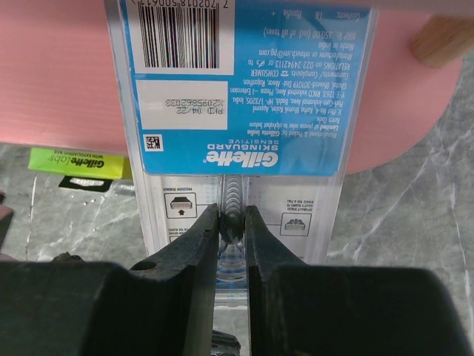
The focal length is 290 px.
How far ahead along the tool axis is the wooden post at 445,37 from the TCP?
3.1in

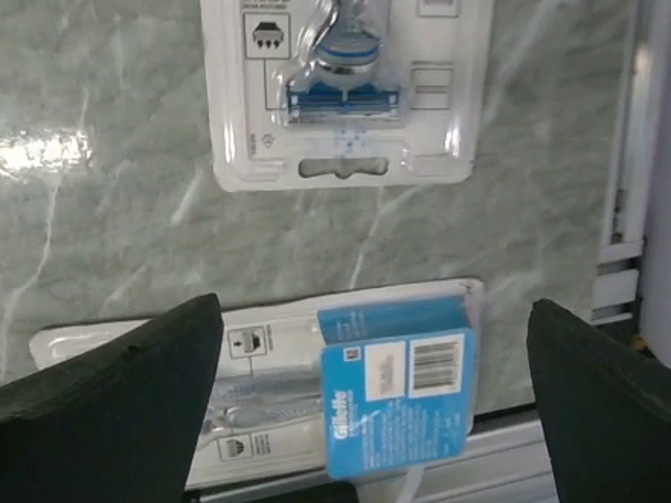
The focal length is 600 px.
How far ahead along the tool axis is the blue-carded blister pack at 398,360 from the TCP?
1.9in

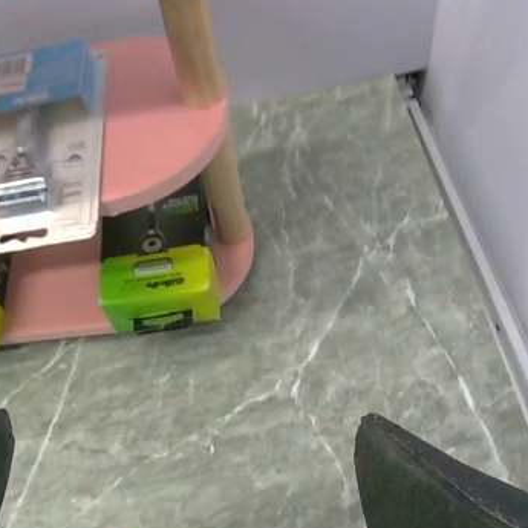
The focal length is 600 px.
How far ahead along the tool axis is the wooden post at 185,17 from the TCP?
12.9in

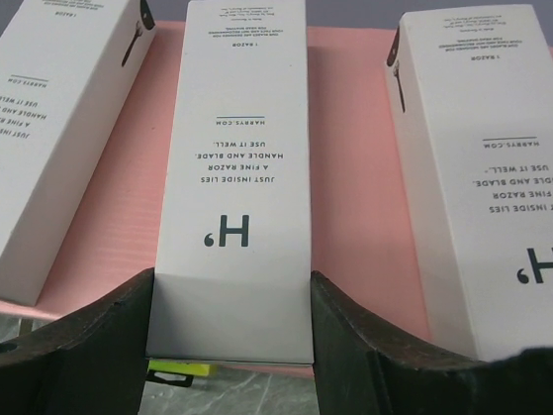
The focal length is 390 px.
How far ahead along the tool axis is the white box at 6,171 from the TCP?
1.5in

